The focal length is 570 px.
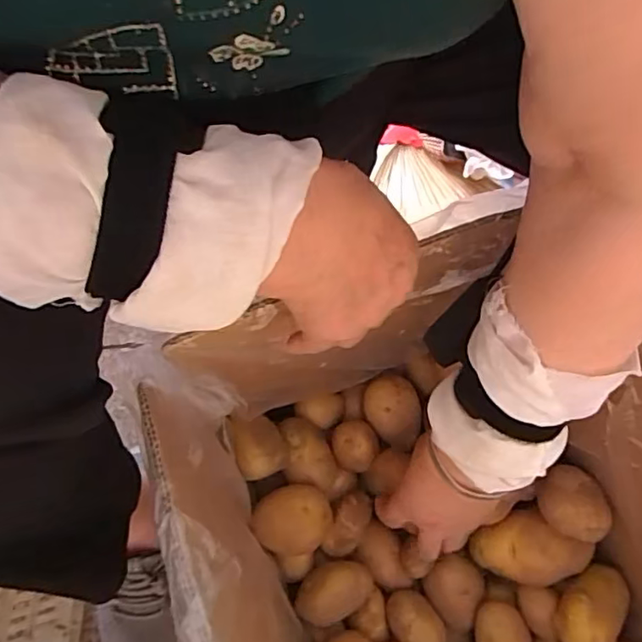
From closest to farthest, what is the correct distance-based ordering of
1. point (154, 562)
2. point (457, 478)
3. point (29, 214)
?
point (29, 214), point (457, 478), point (154, 562)

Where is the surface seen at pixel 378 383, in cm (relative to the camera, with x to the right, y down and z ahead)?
(5.6, 6.1, 55.4)

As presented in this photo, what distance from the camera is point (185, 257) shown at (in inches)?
8.04

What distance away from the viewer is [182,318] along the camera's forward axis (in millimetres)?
215

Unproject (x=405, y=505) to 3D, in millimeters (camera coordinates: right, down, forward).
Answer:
(66, 145, 449)

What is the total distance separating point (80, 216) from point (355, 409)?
16.46 inches

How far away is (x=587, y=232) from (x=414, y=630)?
16.12 inches

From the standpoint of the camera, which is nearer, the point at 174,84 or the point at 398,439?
the point at 174,84

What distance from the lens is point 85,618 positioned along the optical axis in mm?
606

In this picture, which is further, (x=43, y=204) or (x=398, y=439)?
(x=398, y=439)

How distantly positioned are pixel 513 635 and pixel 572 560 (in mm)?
89

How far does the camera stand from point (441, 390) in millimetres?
383

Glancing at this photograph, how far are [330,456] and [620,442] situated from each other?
0.247 meters

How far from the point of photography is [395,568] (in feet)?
1.789

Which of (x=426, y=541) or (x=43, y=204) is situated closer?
(x=43, y=204)

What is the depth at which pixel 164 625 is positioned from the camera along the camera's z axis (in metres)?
0.565

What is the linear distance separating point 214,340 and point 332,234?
151 millimetres

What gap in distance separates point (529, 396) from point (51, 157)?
264 millimetres

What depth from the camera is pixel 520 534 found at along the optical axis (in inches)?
19.82

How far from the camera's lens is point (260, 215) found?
0.678 feet

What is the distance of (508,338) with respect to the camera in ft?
1.039

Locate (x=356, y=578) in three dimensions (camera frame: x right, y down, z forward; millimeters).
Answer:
(32, 228, 504)

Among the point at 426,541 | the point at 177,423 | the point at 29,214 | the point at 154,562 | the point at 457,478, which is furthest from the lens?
the point at 154,562
